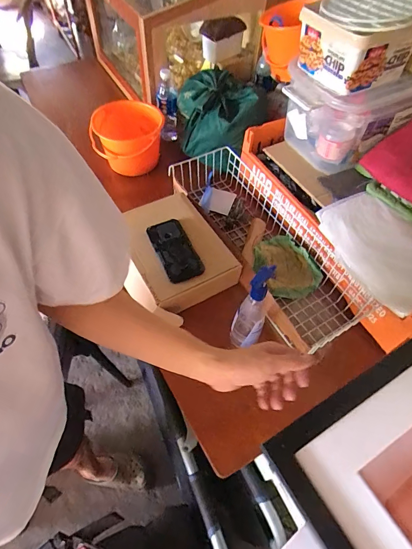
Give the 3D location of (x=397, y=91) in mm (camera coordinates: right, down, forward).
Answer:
(393, -376, 694)

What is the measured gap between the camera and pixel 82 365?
1392 millimetres

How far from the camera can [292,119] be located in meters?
0.854

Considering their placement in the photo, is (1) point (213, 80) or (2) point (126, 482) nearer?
(1) point (213, 80)

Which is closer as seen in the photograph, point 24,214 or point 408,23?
point 24,214

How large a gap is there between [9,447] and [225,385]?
26.4 centimetres

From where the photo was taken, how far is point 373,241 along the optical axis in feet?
2.350

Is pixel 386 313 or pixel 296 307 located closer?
pixel 386 313

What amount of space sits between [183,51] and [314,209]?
3.195 ft

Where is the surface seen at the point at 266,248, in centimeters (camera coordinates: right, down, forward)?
(15.1, -6.5, 84.2)

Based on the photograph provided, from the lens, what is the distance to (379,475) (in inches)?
14.29

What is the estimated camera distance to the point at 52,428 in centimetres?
48.4

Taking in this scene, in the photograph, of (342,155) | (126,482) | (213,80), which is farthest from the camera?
(126,482)

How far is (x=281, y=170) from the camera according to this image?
0.867 m

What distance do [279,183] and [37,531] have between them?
130.5 centimetres

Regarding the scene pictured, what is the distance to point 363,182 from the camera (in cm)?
79.9

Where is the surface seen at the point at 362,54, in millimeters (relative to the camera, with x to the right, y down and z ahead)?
(292, -411, 632)

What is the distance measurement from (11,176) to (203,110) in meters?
0.719

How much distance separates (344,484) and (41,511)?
1.188 metres

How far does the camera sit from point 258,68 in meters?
1.123

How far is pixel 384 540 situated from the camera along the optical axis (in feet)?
1.090

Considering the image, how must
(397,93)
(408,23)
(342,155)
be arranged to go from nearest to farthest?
1. (408,23)
2. (397,93)
3. (342,155)

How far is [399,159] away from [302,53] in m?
0.318
